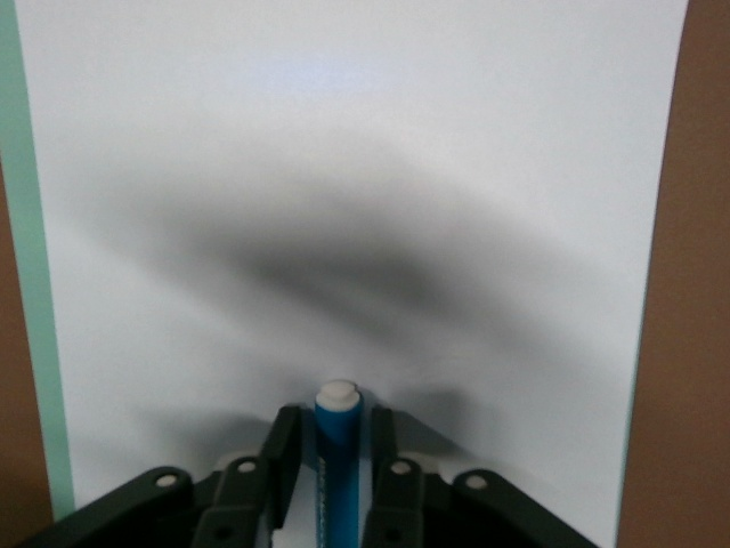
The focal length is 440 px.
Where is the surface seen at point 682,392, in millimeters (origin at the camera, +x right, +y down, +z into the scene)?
(114, 42, 158)

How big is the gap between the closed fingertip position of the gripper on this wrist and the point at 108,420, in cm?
8.7

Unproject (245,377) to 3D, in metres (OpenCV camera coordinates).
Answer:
(-0.044, 0.037, 0.160)

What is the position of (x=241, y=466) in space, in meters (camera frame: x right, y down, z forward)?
(-0.034, 0.051, 0.118)

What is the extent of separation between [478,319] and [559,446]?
0.192ft

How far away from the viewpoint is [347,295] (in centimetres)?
15.4

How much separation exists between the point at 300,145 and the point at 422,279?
0.061 meters

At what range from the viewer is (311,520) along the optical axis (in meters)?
0.170

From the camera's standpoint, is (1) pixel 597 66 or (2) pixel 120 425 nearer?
(1) pixel 597 66

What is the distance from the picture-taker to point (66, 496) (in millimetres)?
170

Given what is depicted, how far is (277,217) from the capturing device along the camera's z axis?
0.150m

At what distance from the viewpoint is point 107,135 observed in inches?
5.75

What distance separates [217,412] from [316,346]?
46 millimetres

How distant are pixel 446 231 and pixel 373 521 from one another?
9.2 cm

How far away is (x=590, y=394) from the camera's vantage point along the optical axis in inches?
6.25

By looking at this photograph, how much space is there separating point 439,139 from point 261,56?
2.49 inches

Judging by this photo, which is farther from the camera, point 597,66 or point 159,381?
point 159,381

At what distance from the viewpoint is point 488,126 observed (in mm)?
143

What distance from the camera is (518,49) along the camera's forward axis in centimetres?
13.9

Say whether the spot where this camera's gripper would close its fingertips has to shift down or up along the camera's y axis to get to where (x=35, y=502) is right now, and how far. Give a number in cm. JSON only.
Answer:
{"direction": "down", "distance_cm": 2.9}

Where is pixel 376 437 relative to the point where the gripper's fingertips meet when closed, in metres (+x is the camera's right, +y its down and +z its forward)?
(0.014, -0.010, -0.028)

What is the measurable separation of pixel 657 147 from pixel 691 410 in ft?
0.313

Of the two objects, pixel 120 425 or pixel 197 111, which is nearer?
pixel 197 111

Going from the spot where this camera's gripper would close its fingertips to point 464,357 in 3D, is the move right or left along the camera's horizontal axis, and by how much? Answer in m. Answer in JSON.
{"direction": "right", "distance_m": 0.045}

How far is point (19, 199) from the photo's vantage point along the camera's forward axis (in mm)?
151
